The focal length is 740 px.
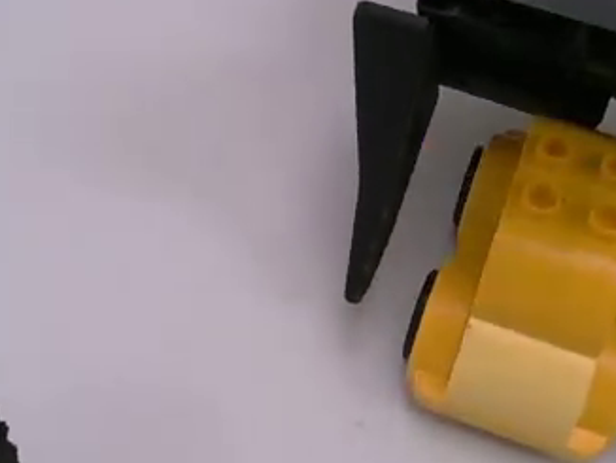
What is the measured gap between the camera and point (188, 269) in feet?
0.775

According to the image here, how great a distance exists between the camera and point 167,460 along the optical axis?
0.205 meters

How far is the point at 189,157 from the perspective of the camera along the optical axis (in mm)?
260

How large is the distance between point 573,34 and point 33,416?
0.580 feet

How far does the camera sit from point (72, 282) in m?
0.236

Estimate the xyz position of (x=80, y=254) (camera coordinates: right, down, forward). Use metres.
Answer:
(-0.072, 0.007, 0.241)

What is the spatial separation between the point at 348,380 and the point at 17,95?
166mm

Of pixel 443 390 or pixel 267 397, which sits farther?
pixel 267 397

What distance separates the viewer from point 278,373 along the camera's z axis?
0.217 meters

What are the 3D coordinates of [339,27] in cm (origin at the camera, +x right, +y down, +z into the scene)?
(1.3, -8.2, 29.1)

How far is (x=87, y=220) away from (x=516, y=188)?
0.142 metres

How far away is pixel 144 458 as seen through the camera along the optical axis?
206 mm

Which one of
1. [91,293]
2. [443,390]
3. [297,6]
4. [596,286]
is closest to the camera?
[596,286]

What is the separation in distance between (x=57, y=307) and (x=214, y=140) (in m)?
0.077

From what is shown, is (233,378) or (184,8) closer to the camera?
(233,378)

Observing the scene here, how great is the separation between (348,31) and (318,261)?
0.106m

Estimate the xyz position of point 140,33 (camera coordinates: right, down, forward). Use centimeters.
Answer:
(-6.7, -7.9, 29.5)

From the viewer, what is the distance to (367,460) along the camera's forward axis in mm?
202

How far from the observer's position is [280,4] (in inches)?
11.80

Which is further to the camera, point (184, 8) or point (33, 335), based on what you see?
point (184, 8)

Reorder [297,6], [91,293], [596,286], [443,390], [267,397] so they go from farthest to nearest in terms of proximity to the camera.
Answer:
[297,6] → [91,293] → [267,397] → [443,390] → [596,286]

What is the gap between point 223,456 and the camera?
8.07 inches

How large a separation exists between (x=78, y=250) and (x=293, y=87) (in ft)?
0.316
